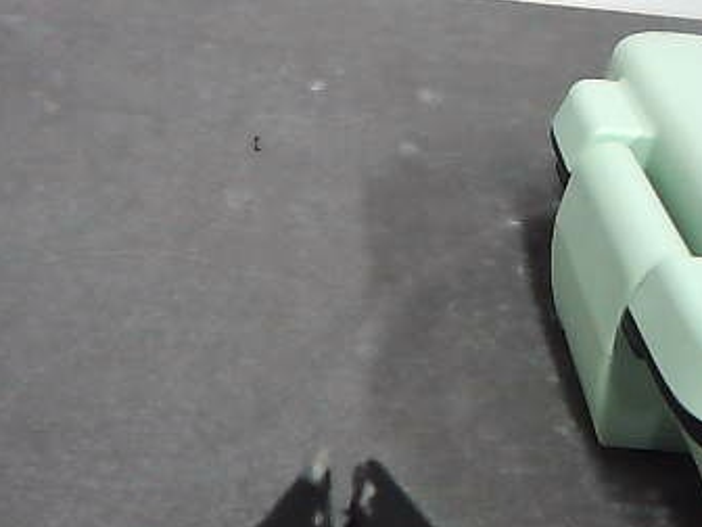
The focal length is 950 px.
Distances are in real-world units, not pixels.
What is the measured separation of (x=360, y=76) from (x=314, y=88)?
1.41 inches

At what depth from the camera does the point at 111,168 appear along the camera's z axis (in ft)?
1.375

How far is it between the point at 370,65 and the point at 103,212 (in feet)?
0.740

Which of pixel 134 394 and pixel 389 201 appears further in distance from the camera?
pixel 389 201

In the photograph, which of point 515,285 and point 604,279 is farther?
point 515,285

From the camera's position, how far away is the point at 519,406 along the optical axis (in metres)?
0.317

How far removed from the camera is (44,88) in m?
0.478

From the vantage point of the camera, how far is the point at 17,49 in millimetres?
518

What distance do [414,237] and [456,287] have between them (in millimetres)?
38

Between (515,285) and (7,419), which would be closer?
(7,419)

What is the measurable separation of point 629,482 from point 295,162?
222 millimetres

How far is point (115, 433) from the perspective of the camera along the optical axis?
0.285 meters

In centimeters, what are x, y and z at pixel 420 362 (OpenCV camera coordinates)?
(2.4, 3.5, 33.1)

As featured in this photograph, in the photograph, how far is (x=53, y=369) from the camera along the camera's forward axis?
1.001ft

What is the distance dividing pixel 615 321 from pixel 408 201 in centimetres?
16.3

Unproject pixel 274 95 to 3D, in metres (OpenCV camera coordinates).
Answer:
(-0.041, -0.090, 0.507)

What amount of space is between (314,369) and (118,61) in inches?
10.75

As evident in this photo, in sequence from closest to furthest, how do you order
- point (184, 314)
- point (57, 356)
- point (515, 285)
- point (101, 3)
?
1. point (57, 356)
2. point (184, 314)
3. point (515, 285)
4. point (101, 3)

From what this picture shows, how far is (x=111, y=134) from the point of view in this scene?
1.465 feet

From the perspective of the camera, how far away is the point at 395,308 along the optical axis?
35.6cm

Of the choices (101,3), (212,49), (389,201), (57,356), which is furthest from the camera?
(101,3)

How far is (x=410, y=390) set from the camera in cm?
31.8

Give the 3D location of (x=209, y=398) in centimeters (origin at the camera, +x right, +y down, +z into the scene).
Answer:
(-4.5, 4.3, 30.3)
